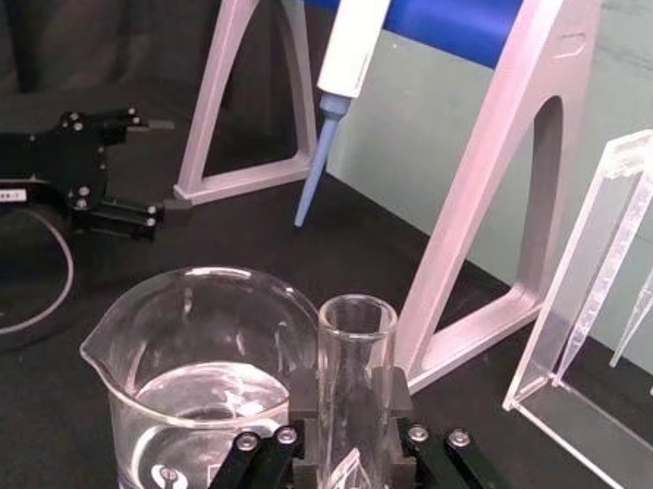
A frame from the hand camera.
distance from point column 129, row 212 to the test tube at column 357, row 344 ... 28 centimetres
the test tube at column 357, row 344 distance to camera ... 13 centimetres
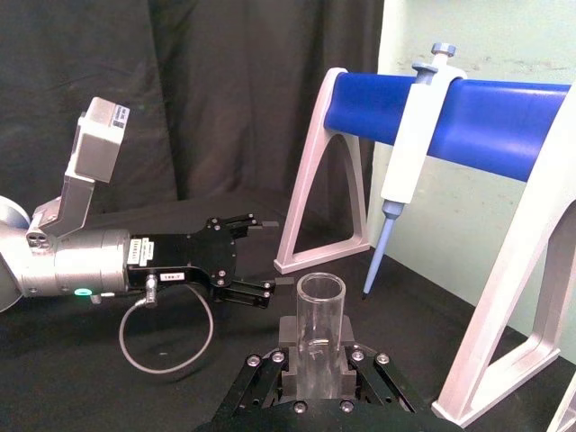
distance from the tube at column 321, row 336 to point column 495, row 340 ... 21 centimetres
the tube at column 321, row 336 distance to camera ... 13 centimetres
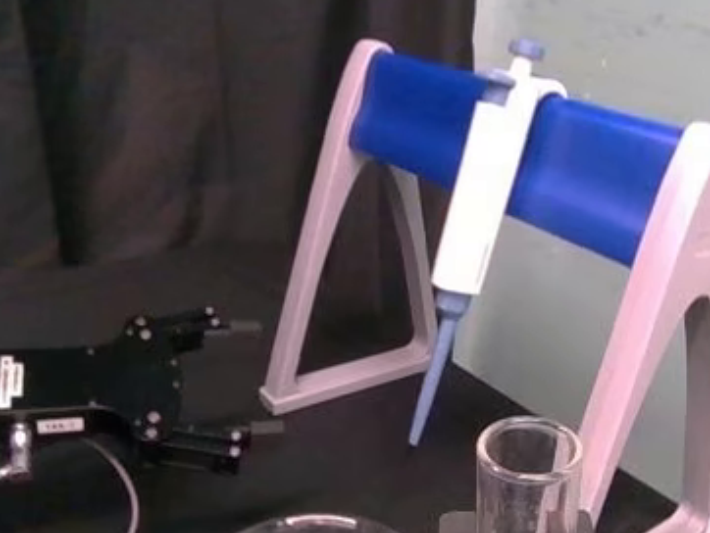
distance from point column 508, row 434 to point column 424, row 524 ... 40 centimetres
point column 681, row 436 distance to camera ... 87 centimetres
